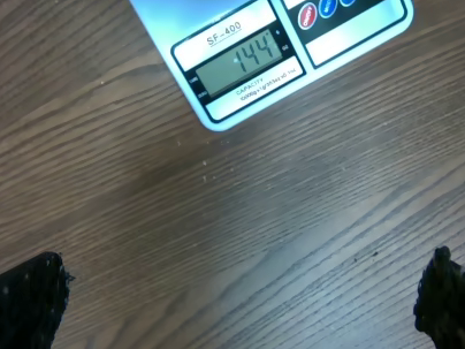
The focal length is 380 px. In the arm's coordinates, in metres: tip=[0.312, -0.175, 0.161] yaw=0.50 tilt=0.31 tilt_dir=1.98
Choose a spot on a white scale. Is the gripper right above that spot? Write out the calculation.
White scale: pixel (341, 38)
Spot straight below the gripper: (242, 155)
Offset right in the image ≈ 0.061 m
Offset up in the image ≈ 0.078 m
Image right, in the arm's axes = (cos(yaw), sin(yaw)) = (cos(0.50), sin(0.50)) = (0.878, 0.479)
Image up, in the arm's axes = (-sin(yaw), cos(yaw)) = (-0.479, 0.878)
Move = offset right · image right + offset up · image up = 0.061 · (0.878, 0.479) + 0.078 · (-0.479, 0.878) = (0.016, 0.098) m
Target = tip + move = (0.312, -0.175) + (0.016, 0.098) = (0.328, -0.077) m
Length of the move = √(0.016² + 0.098²) = 0.099 m
Lined up (within 0.02 m)? 0.099 ≥ 0.02, so no
